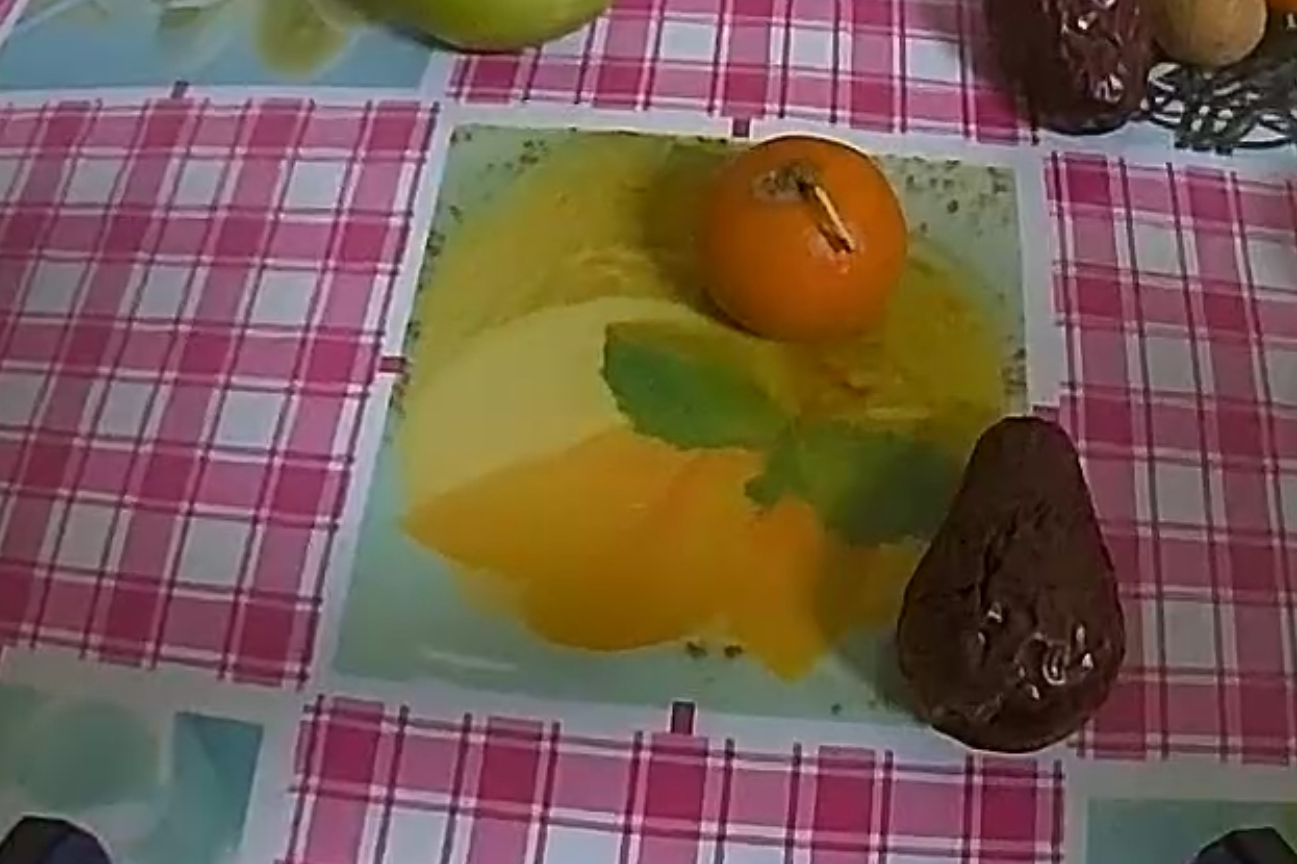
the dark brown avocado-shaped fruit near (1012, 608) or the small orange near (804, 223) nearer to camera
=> The dark brown avocado-shaped fruit.
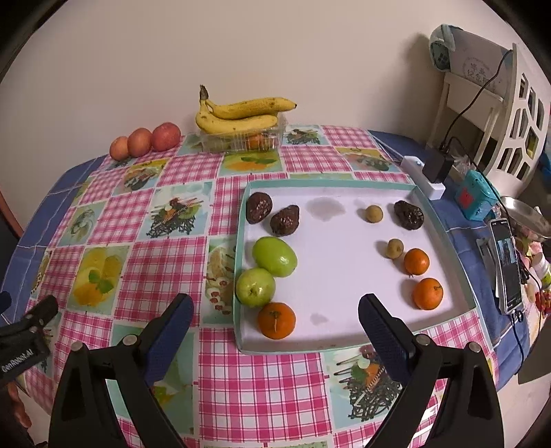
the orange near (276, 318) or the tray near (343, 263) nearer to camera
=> The orange.
